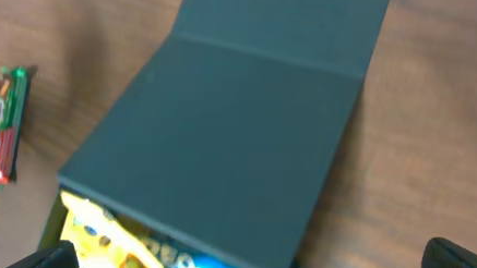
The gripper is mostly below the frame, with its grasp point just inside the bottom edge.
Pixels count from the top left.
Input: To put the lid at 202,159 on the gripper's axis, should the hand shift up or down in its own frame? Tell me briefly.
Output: Shift down.
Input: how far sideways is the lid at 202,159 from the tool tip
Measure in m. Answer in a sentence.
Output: The left/right gap between the gripper fingers and the lid at 202,159 measures 0.034 m to the left.
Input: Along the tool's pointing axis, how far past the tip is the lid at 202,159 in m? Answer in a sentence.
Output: The lid at 202,159 lies ahead of the gripper tips, along the gripper axis, by 0.173 m.
